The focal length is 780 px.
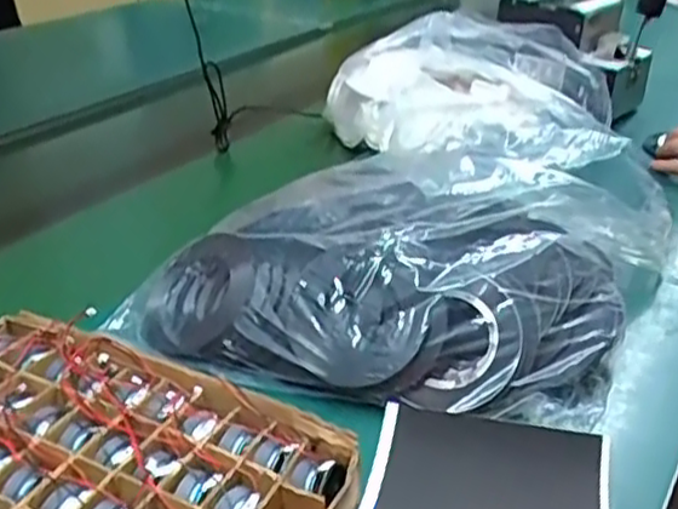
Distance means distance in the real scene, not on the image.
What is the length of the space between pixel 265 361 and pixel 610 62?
2.204ft

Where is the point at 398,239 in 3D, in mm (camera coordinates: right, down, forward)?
(43, -11, 564)

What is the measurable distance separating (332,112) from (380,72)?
0.091m

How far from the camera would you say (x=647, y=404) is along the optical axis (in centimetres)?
53.8

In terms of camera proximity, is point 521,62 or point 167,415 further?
point 521,62

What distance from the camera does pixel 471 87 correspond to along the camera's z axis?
3.374ft

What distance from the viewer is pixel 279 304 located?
56.0 centimetres

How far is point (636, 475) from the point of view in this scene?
1.775 ft

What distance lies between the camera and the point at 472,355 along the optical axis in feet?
1.757

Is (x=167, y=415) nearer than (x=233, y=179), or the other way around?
(x=167, y=415)

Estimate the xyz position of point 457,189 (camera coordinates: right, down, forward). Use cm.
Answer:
(10.1, -5.5, 66.2)

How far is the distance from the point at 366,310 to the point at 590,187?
0.233m

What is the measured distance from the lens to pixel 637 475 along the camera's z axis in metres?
0.541

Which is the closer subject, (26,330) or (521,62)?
(26,330)

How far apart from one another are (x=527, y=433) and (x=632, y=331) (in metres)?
0.183

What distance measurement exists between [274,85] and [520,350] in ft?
3.886

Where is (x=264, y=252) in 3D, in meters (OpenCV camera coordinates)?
(-0.056, -0.001, 0.588)

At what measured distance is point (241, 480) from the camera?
1.418 ft

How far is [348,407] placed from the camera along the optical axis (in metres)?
0.539

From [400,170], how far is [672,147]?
12.89 inches

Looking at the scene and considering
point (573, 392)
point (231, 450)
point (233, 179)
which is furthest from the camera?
point (233, 179)

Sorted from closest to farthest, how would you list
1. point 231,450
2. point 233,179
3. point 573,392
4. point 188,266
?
point 231,450 → point 573,392 → point 188,266 → point 233,179

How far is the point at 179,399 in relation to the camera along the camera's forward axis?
0.484m
